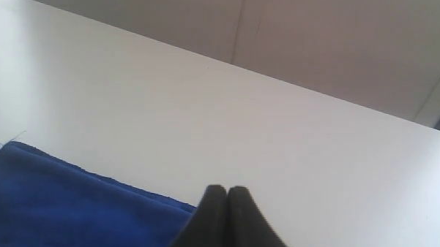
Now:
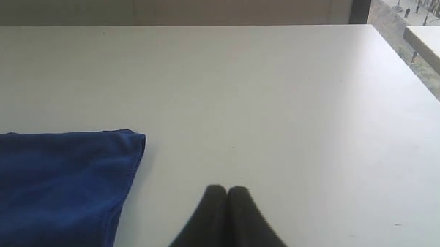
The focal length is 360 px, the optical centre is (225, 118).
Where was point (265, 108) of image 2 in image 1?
[343, 226]
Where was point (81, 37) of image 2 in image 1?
[188, 67]
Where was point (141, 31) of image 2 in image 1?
[243, 75]
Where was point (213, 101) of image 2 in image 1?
[293, 198]
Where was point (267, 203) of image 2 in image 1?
out of view
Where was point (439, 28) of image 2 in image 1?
out of view
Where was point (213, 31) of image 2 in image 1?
[312, 96]
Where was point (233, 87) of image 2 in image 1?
[316, 184]
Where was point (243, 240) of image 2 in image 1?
on the gripper
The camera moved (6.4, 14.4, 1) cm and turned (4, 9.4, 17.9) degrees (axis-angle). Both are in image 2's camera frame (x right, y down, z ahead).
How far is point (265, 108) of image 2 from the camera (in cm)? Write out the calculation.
Same point in image 1: (343, 226)
Lens distortion: small
With the camera's turn undone = (343, 226) rotated by (-4, -9.4, -17.9) degrees = (313, 216)
Parallax in y = 216 - 108 = 108 px
Pixels from centre = 216 - 118 = 98 px
Depth = (focal length × move down - pixels from centre × move ahead) / parallax = (360 × 14.4 - 98 × 1) / 108 = (5184 - 98) / 108 = 5086 / 108 = 47.1 cm
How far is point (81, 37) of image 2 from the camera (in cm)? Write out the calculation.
Same point in image 1: (188, 67)
Lens distortion: small
With the camera's turn undone = (188, 67) rotated by (-4, -9.4, -17.9) degrees = (118, 114)
Parallax in y = 114 - 37 = 77 px
Pixels from centre = 114 - 118 = -4 px
Depth = (focal length × move down - pixels from centre × move ahead) / parallax = (360 × 14.4 - (-4) × 1) / 77 = (5184 - (-4)) / 77 = 5188 / 77 = 67.4 cm
